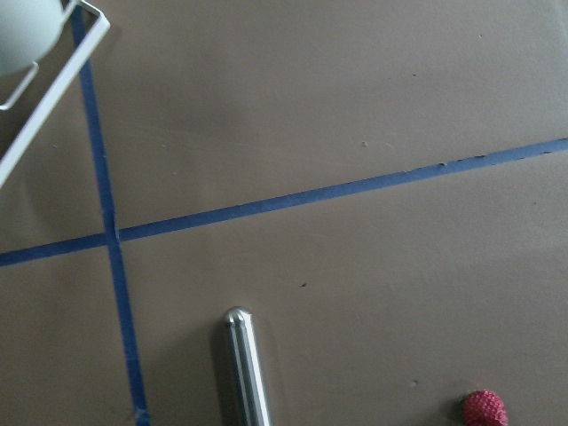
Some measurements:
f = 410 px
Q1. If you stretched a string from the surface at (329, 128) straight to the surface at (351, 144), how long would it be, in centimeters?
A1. ~2.1 cm

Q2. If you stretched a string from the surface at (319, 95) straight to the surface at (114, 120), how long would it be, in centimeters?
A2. ~16.3 cm

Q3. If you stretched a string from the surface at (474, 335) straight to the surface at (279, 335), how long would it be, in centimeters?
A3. ~15.5 cm

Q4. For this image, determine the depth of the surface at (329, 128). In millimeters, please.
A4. ~332 mm

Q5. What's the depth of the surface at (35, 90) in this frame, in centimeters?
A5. ~31.8 cm

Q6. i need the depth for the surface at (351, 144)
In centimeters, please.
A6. ~33.2 cm

